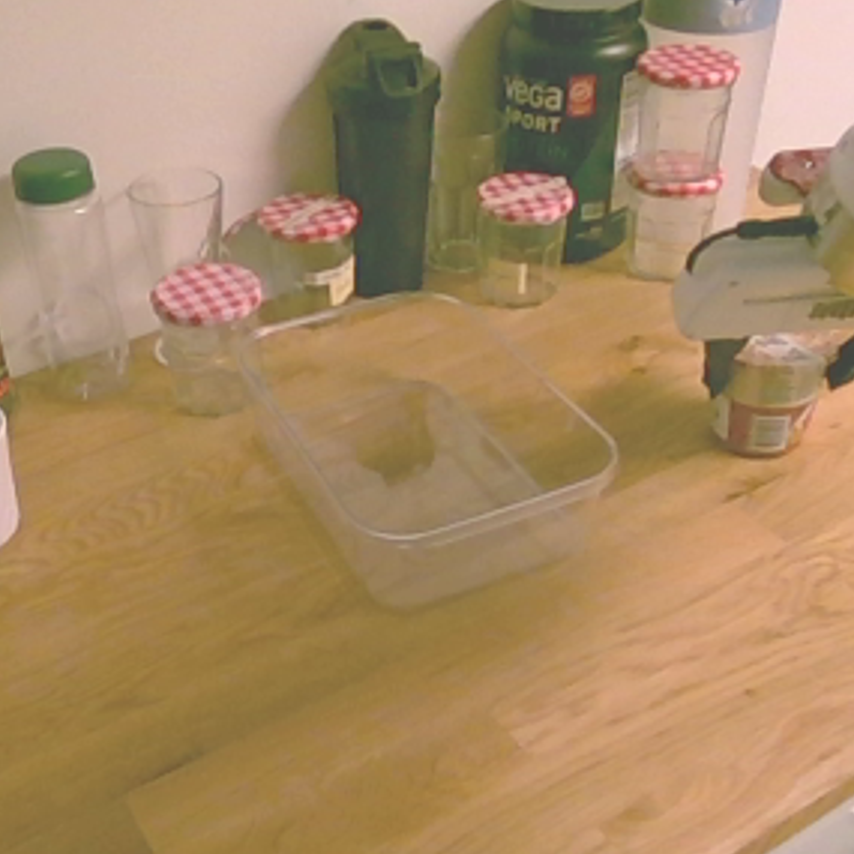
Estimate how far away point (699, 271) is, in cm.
68.6
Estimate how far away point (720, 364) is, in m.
0.773
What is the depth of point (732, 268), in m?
0.667
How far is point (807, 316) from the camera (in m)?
0.713
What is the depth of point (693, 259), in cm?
67.7
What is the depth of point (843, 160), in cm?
61.9
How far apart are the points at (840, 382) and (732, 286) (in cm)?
18.9
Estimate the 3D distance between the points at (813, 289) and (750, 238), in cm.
6.5
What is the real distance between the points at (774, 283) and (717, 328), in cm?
4.9
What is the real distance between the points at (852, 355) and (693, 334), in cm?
14.8
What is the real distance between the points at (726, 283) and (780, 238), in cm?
3.7
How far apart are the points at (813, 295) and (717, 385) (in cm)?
11.5
